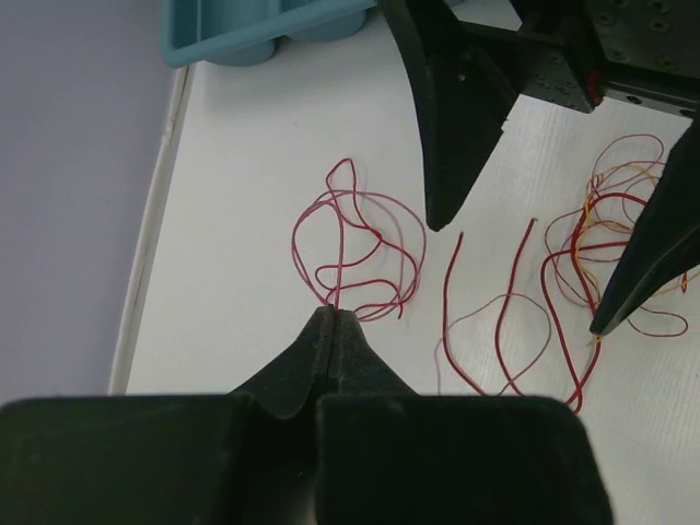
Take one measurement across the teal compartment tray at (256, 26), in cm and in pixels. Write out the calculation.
Actual span ≈ 22.6 cm
Edge pixels: (162, 33), (353, 33)
Span in pixels = 353 - 162 = 191 px
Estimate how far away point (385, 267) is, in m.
0.47
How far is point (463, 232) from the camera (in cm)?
43.2
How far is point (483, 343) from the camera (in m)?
0.42
